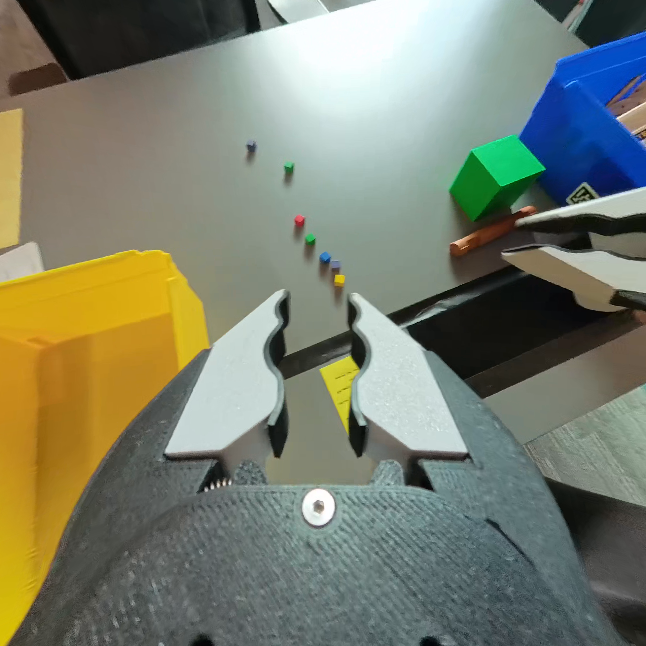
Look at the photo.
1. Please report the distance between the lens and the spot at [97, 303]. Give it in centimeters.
I'd estimate 27.1 cm.
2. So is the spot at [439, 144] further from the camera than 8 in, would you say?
yes
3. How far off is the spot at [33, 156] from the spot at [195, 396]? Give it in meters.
About 0.577 m apart.
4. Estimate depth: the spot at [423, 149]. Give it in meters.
The camera is 0.400 m from the spot at [423, 149].
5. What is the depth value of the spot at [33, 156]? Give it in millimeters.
It's about 403 mm away.
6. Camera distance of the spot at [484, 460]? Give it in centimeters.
That's 6.2 cm.
